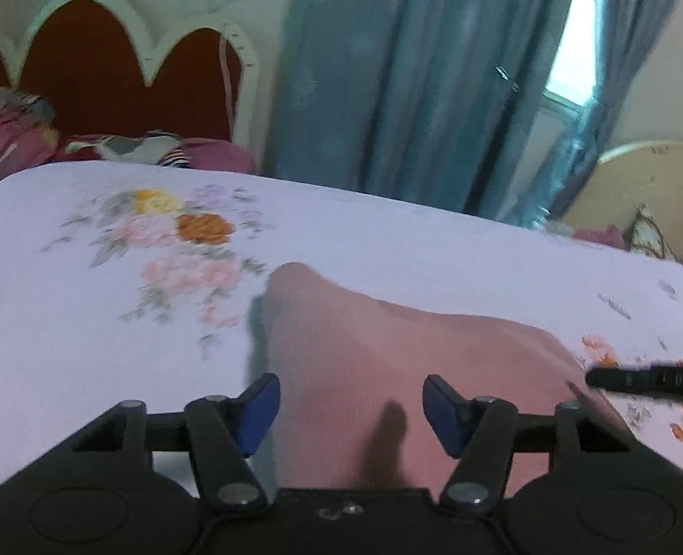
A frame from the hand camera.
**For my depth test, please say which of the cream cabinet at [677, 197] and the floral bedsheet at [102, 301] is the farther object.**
The cream cabinet.

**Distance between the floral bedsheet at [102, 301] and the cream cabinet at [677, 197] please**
2.178 m.

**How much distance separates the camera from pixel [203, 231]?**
0.335 m.

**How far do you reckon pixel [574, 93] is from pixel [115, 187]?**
1.556 m.

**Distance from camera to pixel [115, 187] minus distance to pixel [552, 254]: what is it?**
-0.127 m.

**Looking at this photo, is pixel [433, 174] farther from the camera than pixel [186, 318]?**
Yes.

